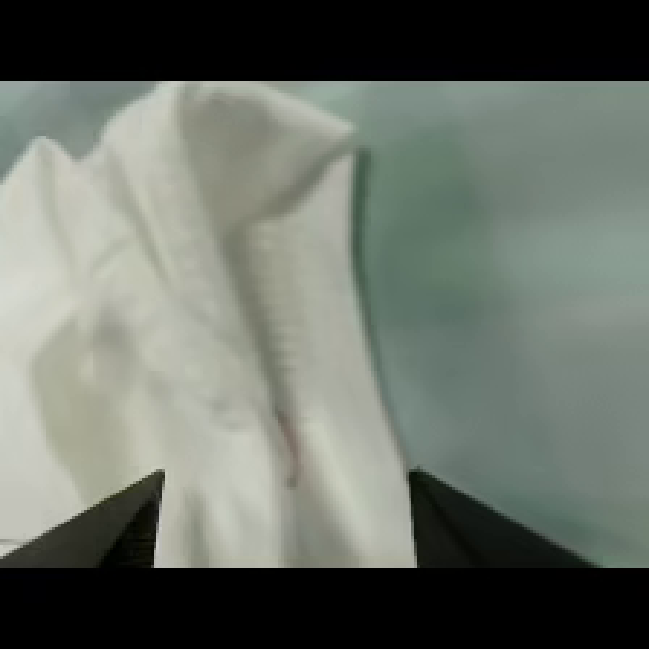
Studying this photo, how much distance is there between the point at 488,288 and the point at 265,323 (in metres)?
0.06

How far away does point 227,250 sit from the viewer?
175 mm

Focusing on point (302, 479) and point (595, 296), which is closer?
point (595, 296)

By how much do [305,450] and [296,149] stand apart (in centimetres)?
7.8

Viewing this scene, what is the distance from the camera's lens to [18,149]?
8.82 inches

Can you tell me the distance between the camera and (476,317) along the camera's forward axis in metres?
0.14

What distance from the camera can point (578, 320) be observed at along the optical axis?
0.13m

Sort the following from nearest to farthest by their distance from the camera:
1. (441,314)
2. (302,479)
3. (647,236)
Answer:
(647,236) < (441,314) < (302,479)

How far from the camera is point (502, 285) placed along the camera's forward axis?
0.13 metres

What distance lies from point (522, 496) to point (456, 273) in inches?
1.98

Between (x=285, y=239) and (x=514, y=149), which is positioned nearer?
(x=514, y=149)

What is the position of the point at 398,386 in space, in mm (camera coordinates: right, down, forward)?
(28, 6, 156)

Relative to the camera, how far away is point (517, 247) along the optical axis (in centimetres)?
13.0

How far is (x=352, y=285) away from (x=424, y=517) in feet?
0.20

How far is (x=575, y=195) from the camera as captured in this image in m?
0.12

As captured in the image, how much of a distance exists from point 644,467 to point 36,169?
197mm

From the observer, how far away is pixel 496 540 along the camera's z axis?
0.478 ft

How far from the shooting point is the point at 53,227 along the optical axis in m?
0.23

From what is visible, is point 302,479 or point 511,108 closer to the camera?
point 511,108

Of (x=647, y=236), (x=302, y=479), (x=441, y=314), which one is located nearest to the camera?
(x=647, y=236)

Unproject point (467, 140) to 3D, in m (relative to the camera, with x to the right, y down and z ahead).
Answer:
(0.036, -0.043, 0.130)

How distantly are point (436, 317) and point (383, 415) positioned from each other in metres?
0.03

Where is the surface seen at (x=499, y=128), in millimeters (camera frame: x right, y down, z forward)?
(41, -44, 126)
